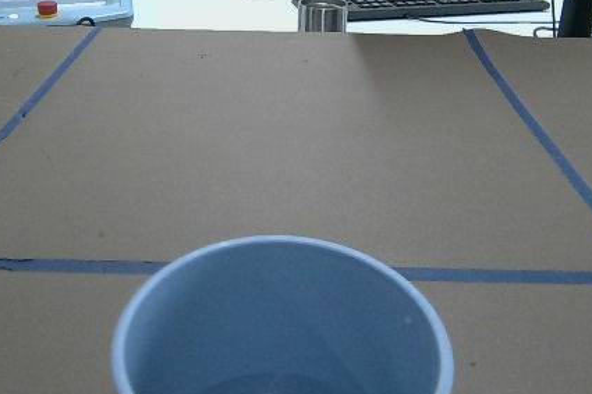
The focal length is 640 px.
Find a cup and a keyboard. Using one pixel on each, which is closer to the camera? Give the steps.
Cup: pixel (266, 340), depth: about 19.3 cm
Keyboard: pixel (411, 2), depth: about 113.5 cm
Depths: 19.3 < 113.5
Answer: cup
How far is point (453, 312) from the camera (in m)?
0.312
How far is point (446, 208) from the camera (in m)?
0.395
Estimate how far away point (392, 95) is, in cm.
55.4
